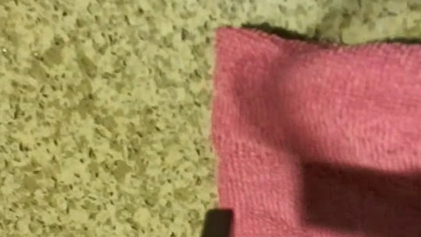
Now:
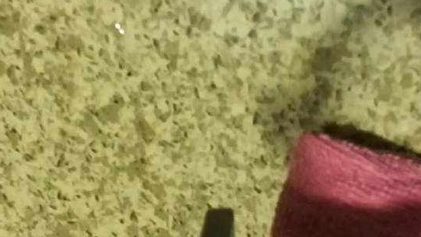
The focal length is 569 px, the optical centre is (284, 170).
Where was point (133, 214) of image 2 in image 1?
[91, 152]
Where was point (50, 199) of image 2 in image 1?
[13, 152]
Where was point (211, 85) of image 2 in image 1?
[139, 10]
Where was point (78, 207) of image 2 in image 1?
[39, 155]
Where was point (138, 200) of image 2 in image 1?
[93, 136]
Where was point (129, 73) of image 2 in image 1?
[64, 13]
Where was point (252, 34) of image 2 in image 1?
out of view
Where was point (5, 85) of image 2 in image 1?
out of view
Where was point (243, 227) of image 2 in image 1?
[191, 143]
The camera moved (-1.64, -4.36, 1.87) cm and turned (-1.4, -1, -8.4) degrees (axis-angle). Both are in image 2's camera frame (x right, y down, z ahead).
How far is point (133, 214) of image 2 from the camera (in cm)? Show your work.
Match in image 1: (91, 152)
Lens distortion: small
With the camera's turn undone = (91, 152) rotated by (1.4, 1, 8.4) degrees = (107, 111)
Shift in y = 111 - 214 = -103 px
Pixels from centre = 111 - 170 = -59 px
Depth = (focal length · move down - pixels from centre · move ahead) / shift = (569 · (-4.36) - (-59) · 1.87) / (-103) = (-2480.84 - (-110.33)) / (-103) = -2370.51 / (-103) = 23.0 cm
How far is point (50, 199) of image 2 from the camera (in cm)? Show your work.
Match in image 1: (13, 152)
Lens distortion: small
With the camera's turn undone = (13, 152) rotated by (1.4, 1, 8.4) degrees = (31, 100)
Shift in y = 100 - 199 = -99 px
Pixels from centre = 100 - 170 = -70 px
Depth = (focal length · move down - pixels from centre · move ahead) / shift = (569 · (-4.36) - (-70) · 1.87) / (-99) = (-2480.84 - (-130.9)) / (-99) = -2349.94 / (-99) = 23.7 cm
